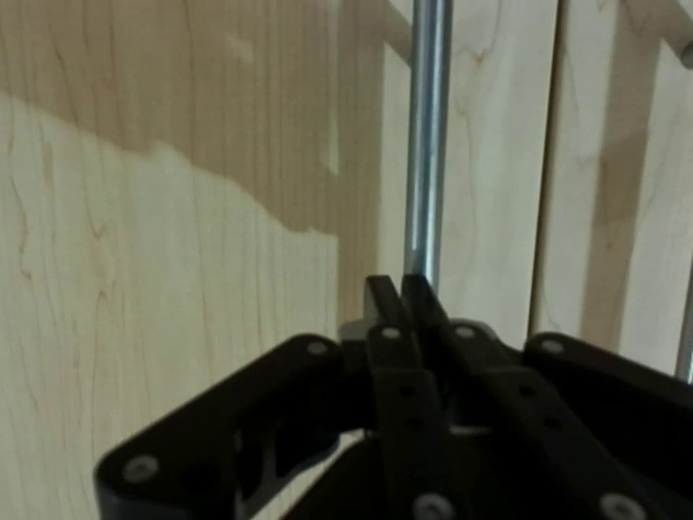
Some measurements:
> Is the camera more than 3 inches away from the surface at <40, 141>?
yes
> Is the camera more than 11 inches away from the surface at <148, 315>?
no
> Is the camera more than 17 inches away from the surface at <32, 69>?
no
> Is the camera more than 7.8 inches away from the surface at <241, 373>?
no
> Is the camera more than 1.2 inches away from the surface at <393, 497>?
yes
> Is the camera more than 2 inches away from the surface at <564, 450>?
yes
